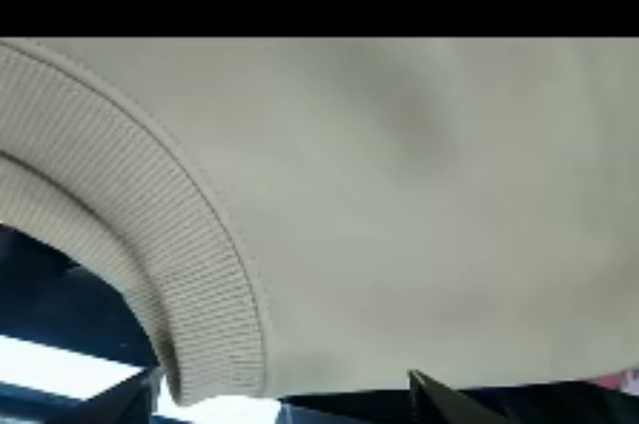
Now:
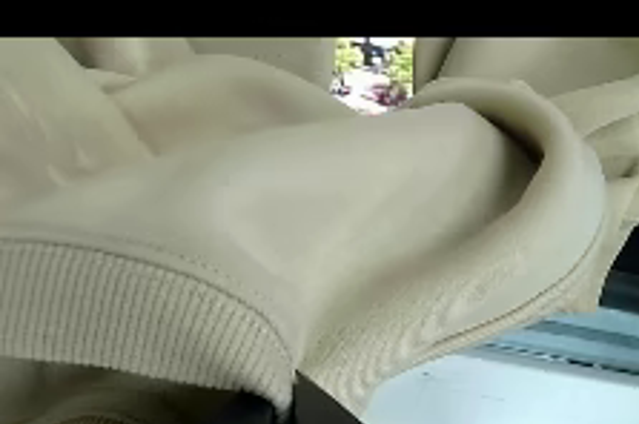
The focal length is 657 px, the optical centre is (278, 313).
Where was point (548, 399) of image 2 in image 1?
out of view
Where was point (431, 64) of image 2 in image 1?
out of view
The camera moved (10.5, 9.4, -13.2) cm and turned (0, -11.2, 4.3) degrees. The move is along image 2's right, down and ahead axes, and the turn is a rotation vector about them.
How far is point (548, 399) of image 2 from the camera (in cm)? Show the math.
Same point in image 1: out of view, so can't triangulate
Estimated depth ~ 41.0 cm
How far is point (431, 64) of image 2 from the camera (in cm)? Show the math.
Same point in image 1: out of view, so can't triangulate
Estimated depth ~ 31.8 cm
